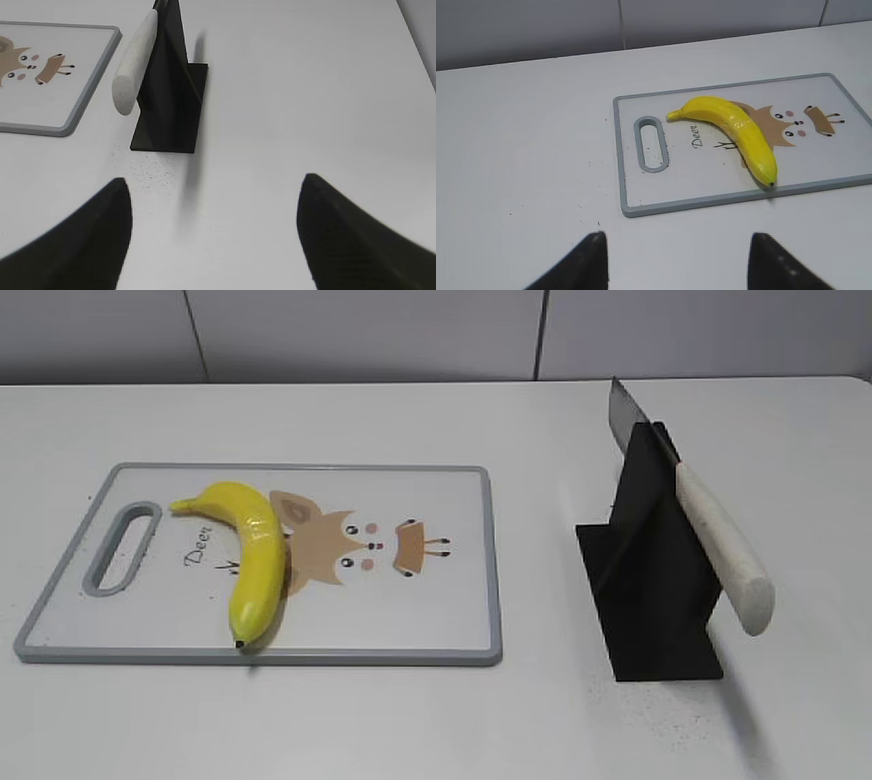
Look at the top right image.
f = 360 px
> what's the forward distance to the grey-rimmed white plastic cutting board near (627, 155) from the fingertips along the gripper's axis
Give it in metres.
0.355 m.
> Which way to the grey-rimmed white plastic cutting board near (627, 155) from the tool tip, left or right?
Left.
